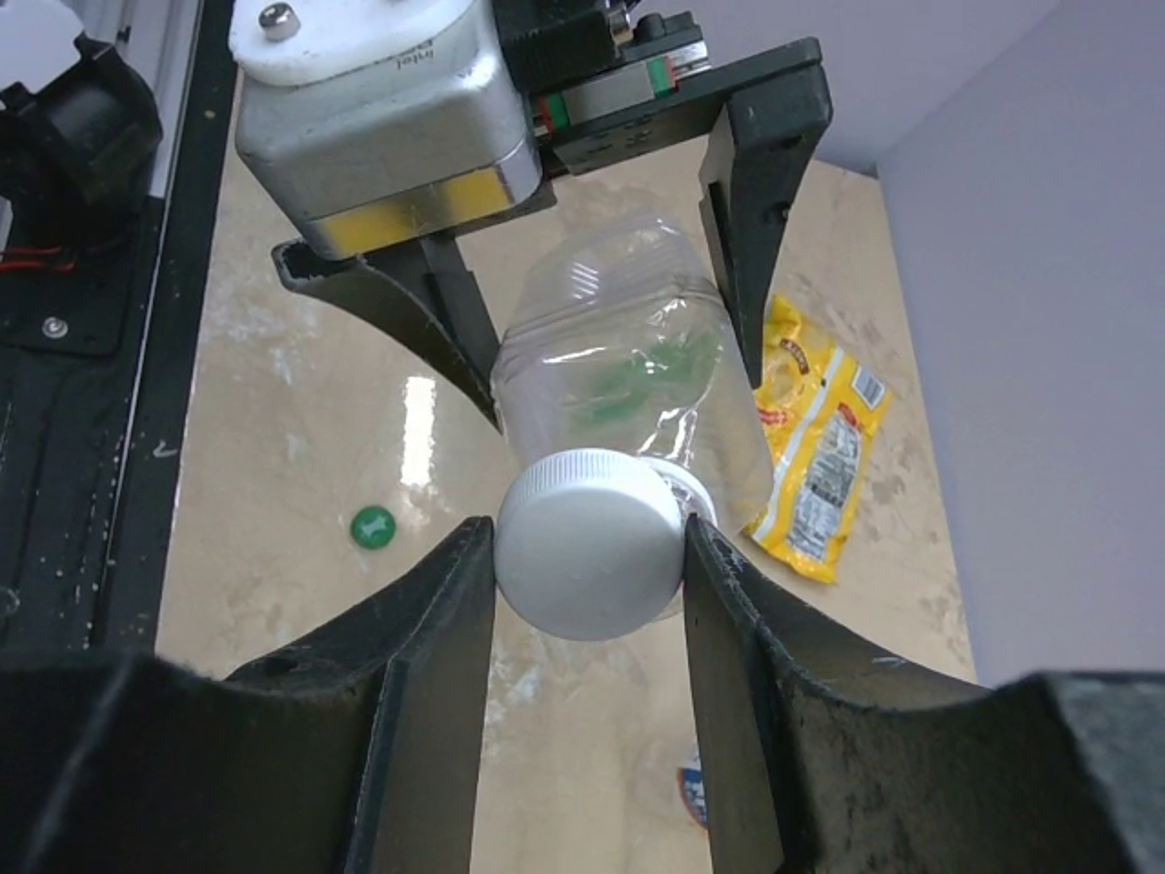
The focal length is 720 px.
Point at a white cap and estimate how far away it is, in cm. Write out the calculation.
Pixel: (588, 554)
Opposite edges: (589, 450), (589, 640)
Span in pixels = 640 − 450 = 190 px
Real span ≈ 3.9 cm
Distance = focal length × real span / span in pixels = 720 × 3.9 / 190 = 14.8 cm
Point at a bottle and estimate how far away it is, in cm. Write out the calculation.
Pixel: (621, 383)
Opposite edges: (504, 427), (760, 422)
Span in pixels = √((760 − 504)² + (427 − 422)²) = 256 px
Real span ≈ 7.8 cm
Distance = focal length × real span / span in pixels = 720 × 7.8 / 256 = 21.9 cm
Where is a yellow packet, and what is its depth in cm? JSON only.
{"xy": [823, 405], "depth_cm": 67.8}
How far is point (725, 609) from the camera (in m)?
0.102
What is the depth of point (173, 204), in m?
0.525
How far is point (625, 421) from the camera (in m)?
0.198
